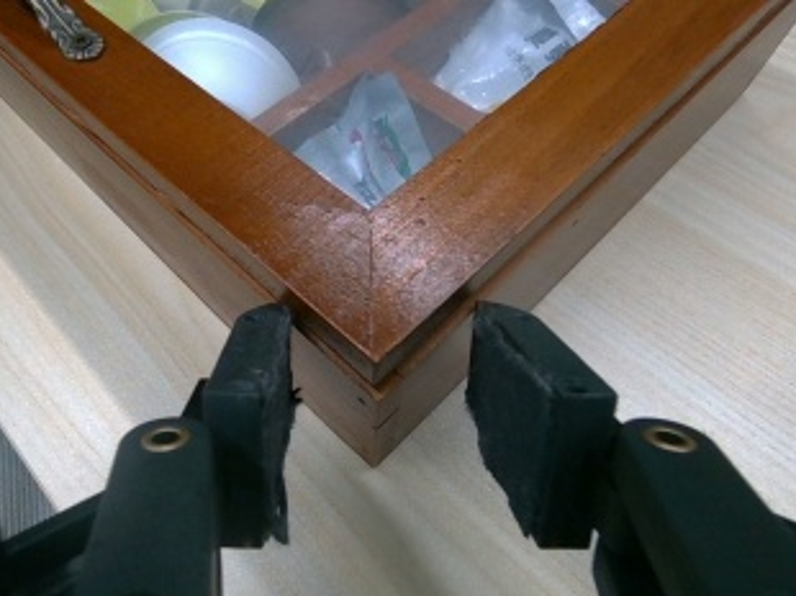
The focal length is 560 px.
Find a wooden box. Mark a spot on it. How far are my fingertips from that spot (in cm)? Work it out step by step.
Where the fingertips would meet: at (377, 340), depth: about 11.2 cm
Wooden box: at (381, 273), depth: about 8.2 cm
Ahead = object depth - fingertip depth = 8.2 - 11.2 = -3.0 cm
Right of the fingertips: about -0.2 cm
Down from the fingertips: about -1.2 cm
Distance = sqrt(ahead^2 + right^2 + down^2) = sqrt((-3.0)^2 + (-0.2)^2 + (-1.2)^2) = 3.2 cm
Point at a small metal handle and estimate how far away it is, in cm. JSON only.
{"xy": [78, 39], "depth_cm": 12.9}
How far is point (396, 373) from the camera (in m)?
0.087
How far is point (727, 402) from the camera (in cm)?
14.6
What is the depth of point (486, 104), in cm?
14.7
